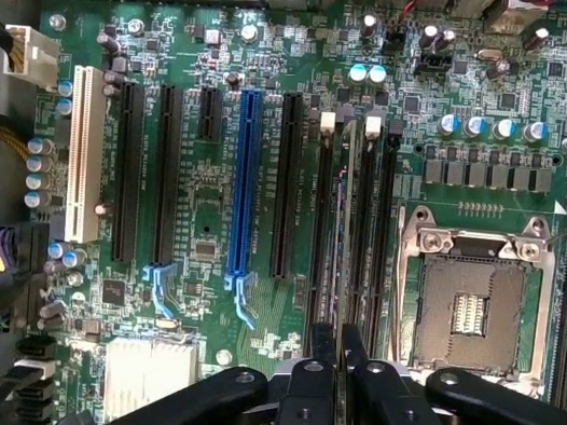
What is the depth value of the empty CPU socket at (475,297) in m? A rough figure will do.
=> 0.20 m
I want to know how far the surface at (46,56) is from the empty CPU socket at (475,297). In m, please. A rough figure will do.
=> 0.24 m
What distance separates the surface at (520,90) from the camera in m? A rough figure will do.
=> 0.20 m
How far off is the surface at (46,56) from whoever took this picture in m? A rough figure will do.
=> 0.21 m
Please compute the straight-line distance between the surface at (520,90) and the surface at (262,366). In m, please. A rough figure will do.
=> 0.19 m
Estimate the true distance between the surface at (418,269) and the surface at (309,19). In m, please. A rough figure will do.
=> 0.13 m
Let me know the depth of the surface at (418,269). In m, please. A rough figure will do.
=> 0.21 m
